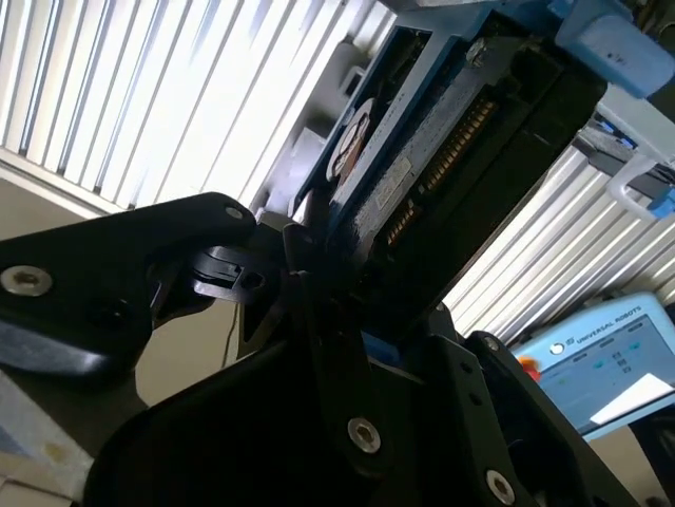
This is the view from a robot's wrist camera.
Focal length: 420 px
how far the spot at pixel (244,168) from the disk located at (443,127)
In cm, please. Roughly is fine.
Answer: 38
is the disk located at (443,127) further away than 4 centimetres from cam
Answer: Yes.
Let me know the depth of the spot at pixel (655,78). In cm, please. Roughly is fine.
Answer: 8
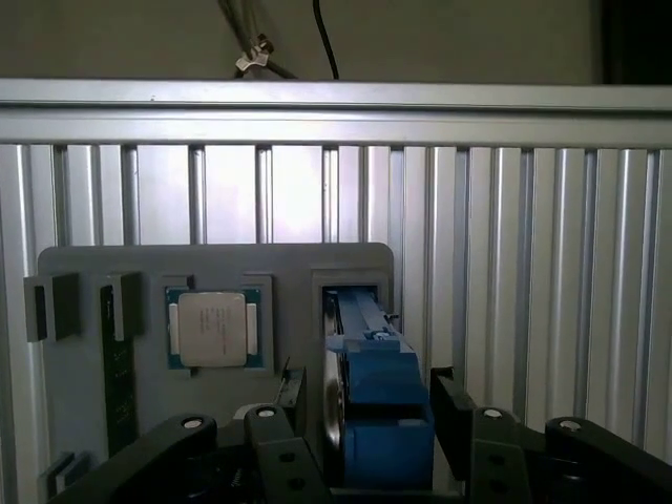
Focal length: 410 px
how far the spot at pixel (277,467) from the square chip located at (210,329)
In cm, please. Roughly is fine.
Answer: 16
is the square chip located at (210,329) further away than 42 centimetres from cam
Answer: No.
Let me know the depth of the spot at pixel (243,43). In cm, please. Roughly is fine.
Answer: 91
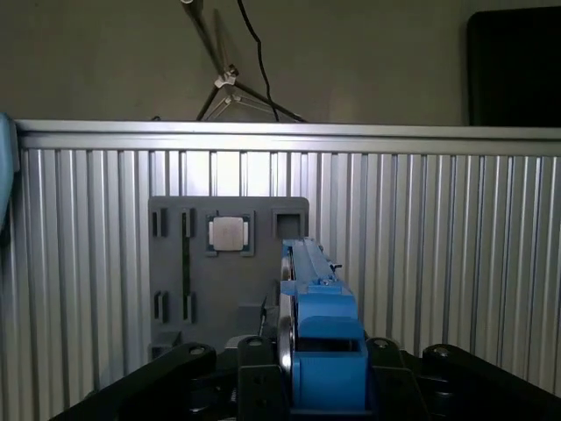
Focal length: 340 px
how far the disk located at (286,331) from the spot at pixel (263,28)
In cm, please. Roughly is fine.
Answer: 130
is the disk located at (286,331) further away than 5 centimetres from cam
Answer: Yes.
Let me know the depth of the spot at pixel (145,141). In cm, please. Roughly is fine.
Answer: 44
